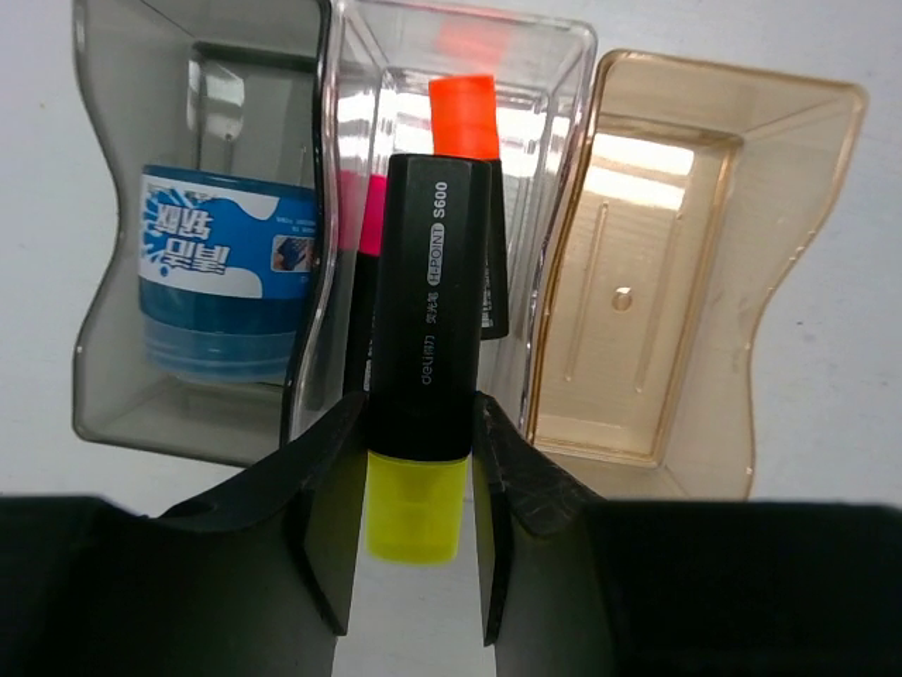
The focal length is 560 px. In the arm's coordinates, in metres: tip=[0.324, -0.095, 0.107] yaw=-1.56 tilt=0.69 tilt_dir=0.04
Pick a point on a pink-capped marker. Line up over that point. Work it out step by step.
Pink-capped marker: pixel (369, 212)
Where the gripper would land: (420, 406)
Gap right in the picture ≈ -0.025 m
Gap up in the picture ≈ 0.054 m
Picture right, in the arm's axes = (cos(yaw), sin(yaw)) = (cos(-1.56), sin(-1.56)) = (0.011, -1.000)
Picture up, in the arm's axes = (-sin(yaw), cos(yaw)) = (1.000, 0.011)
Move = gap right × picture right + gap up × picture up = -0.025 × (0.011, -1.000) + 0.054 × (1.000, 0.011) = (0.054, 0.026) m
New position = tip + move = (0.324, -0.095) + (0.054, 0.026) = (0.378, -0.069) m
Distance to move = √(0.054² + 0.026²) = 0.060 m
Lined up already (within 0.02 m)? 0.060 ≥ 0.02, so no
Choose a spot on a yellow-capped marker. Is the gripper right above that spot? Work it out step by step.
Yellow-capped marker: pixel (424, 325)
Where the gripper would land: (420, 406)
Gap right in the picture ≈ 0.002 m
Gap up in the picture ≈ 0.024 m
Picture right, in the arm's axes = (cos(yaw), sin(yaw)) = (cos(-1.56), sin(-1.56)) = (0.011, -1.000)
Picture up, in the arm's axes = (-sin(yaw), cos(yaw)) = (1.000, 0.011)
Move = gap right × picture right + gap up × picture up = 0.002 × (0.011, -1.000) + 0.024 × (1.000, 0.011) = (0.024, -0.002) m
New position = tip + move = (0.324, -0.095) + (0.024, -0.002) = (0.348, -0.097) m
Distance to move = √(0.024² + (-0.002)²) = 0.024 m
Lined up (within 0.02 m)? 0.024 ≥ 0.02, so no
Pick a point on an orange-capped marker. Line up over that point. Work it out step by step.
Orange-capped marker: pixel (464, 119)
Where the gripper would land: (420, 406)
Gap right in the picture ≈ 0.012 m
Gap up in the picture ≈ 0.089 m
Picture right, in the arm's axes = (cos(yaw), sin(yaw)) = (cos(-1.56), sin(-1.56)) = (0.011, -1.000)
Picture up, in the arm's axes = (-sin(yaw), cos(yaw)) = (1.000, 0.011)
Move = gap right × picture right + gap up × picture up = 0.012 × (0.011, -1.000) + 0.089 × (1.000, 0.011) = (0.089, -0.011) m
New position = tip + move = (0.324, -0.095) + (0.089, -0.011) = (0.413, -0.106) m
Distance to move = √(0.089² + (-0.011)²) = 0.090 m
Lined up already (within 0.02 m)? 0.090 ≥ 0.02, so no
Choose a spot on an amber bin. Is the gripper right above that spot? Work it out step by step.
Amber bin: pixel (663, 282)
Where the gripper would land: (420, 406)
Gap right in the picture ≈ 0.099 m
Gap up in the picture ≈ 0.025 m
Picture right, in the arm's axes = (cos(yaw), sin(yaw)) = (cos(-1.56), sin(-1.56)) = (0.011, -1.000)
Picture up, in the arm's axes = (-sin(yaw), cos(yaw)) = (1.000, 0.011)
Move = gap right × picture right + gap up × picture up = 0.099 × (0.011, -1.000) + 0.025 × (1.000, 0.011) = (0.026, -0.099) m
New position = tip + move = (0.324, -0.095) + (0.026, -0.099) = (0.350, -0.194) m
Distance to move = √(0.026² + (-0.099)²) = 0.102 m
Lined up (within 0.02 m)? 0.102 ≥ 0.02, so no
